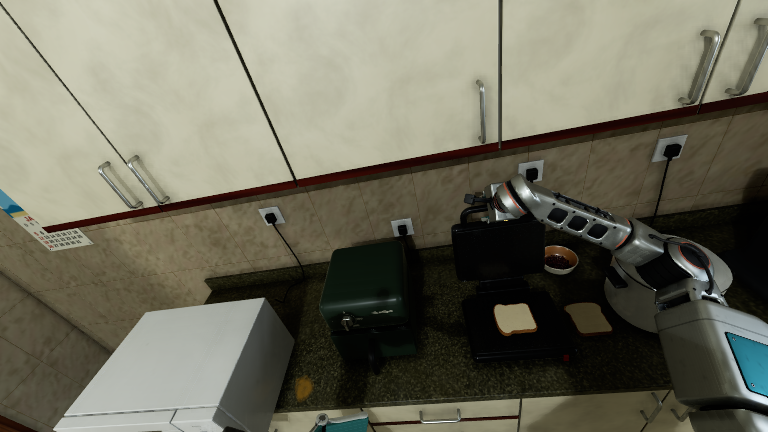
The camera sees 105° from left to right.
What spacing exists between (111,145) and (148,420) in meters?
0.672

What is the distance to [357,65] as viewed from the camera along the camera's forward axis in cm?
59.6

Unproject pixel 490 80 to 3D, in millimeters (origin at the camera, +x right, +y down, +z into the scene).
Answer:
(215, -274, 605)

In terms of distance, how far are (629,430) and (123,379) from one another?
62.50 inches

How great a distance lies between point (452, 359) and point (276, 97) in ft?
2.946

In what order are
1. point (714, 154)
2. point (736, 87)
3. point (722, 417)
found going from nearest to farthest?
point (722, 417) < point (736, 87) < point (714, 154)

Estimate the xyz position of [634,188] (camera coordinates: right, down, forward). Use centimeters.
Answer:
(91.7, -10.1, 109.4)

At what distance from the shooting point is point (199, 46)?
1.922 ft

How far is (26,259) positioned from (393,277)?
5.945ft

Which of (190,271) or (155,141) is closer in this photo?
(155,141)

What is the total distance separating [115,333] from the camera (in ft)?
5.834

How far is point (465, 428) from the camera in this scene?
1.041 m

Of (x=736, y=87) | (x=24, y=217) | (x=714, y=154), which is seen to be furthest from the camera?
(x=24, y=217)

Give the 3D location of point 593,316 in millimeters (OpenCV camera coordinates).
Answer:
(668, 320, 953)

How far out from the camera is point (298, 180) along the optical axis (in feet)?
2.473

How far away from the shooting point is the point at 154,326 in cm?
98.1

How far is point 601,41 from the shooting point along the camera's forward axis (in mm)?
559

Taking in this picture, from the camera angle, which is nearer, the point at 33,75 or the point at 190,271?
the point at 33,75

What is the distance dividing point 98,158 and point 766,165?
2039mm

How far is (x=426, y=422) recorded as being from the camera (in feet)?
3.078

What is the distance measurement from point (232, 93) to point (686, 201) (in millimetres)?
1546

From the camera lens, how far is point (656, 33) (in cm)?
54.9
